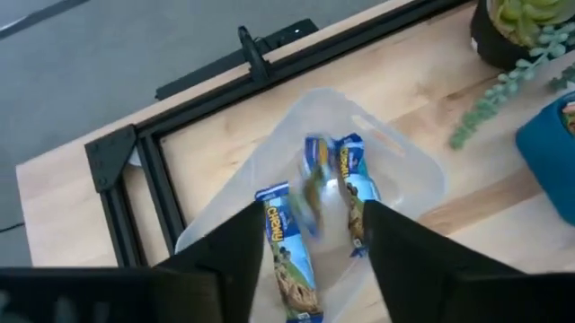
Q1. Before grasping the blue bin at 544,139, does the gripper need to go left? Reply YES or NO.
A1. NO

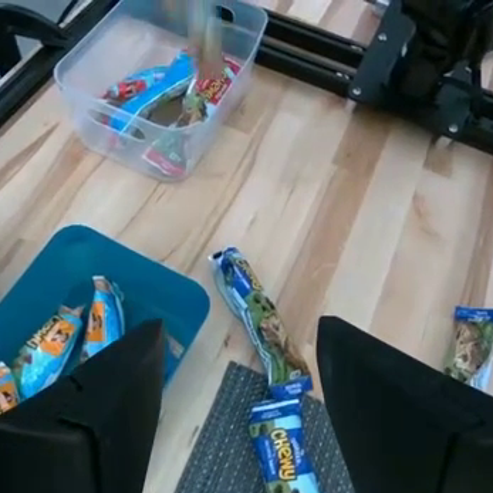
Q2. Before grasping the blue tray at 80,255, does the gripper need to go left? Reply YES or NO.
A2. YES

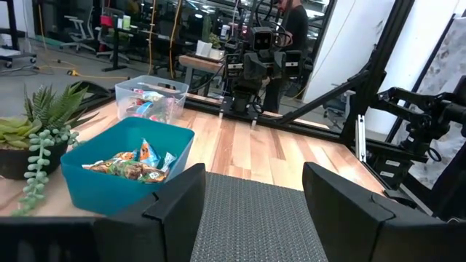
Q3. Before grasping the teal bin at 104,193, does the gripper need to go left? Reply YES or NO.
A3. YES

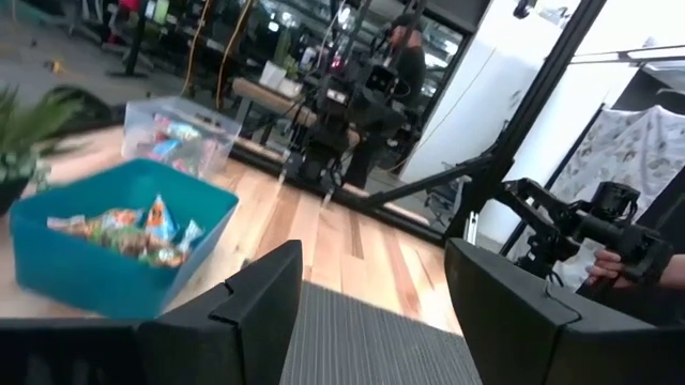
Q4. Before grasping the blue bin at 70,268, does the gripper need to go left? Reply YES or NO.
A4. YES

